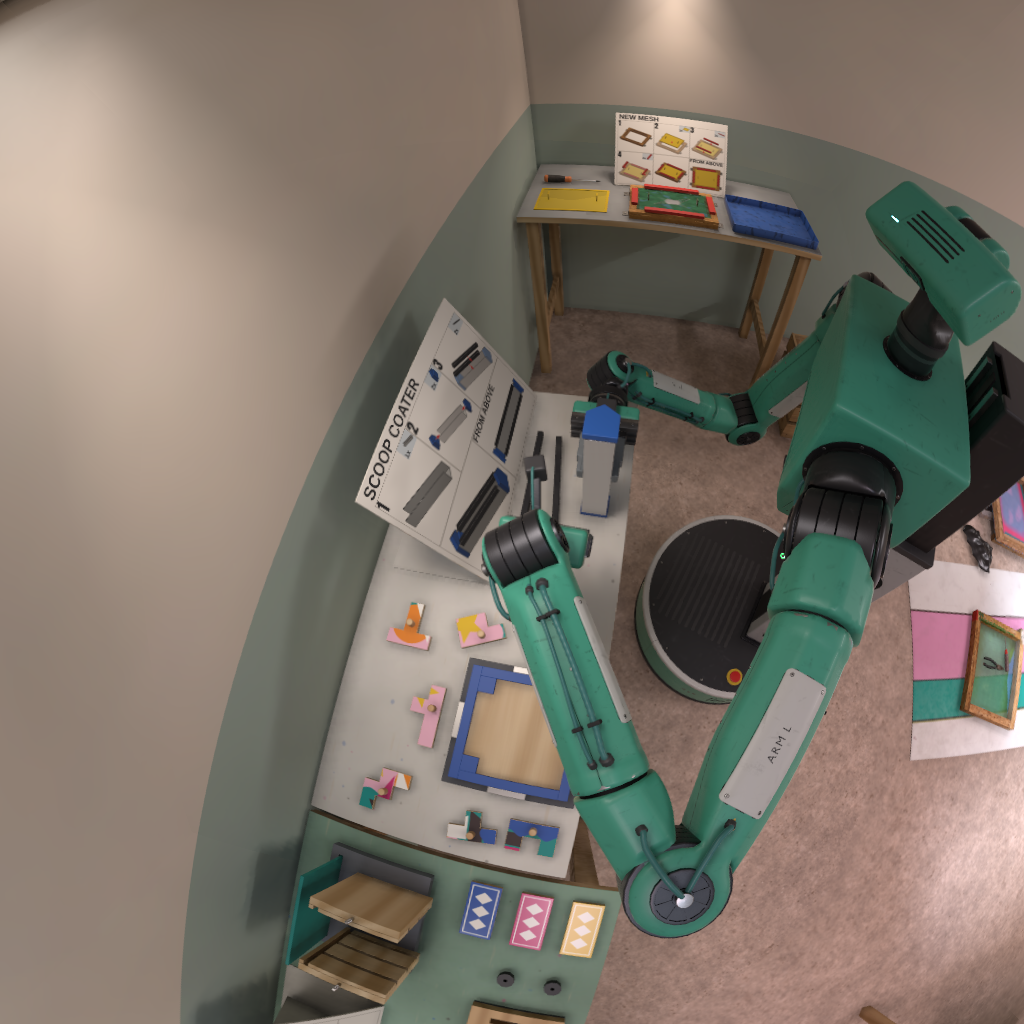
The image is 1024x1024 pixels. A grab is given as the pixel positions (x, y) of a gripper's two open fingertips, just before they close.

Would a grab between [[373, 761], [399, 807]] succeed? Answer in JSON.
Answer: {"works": true}

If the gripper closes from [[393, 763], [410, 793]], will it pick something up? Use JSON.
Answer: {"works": true}

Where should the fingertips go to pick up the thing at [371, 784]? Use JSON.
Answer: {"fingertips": [[364, 767], [397, 805]]}

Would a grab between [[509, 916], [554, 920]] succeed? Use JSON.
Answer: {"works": true}

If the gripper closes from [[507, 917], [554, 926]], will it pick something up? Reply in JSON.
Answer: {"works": true}

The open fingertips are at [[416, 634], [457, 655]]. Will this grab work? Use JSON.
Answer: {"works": false, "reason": "finger_hits_object"}

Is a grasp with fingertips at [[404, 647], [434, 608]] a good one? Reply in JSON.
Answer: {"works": false, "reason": "slips"}

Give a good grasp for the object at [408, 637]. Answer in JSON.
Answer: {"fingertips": [[389, 620], [435, 633]]}

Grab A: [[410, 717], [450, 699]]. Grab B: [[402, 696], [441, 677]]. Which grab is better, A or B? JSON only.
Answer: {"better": "A", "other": "slips"}

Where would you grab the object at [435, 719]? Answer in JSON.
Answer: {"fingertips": [[405, 706], [446, 715]]}

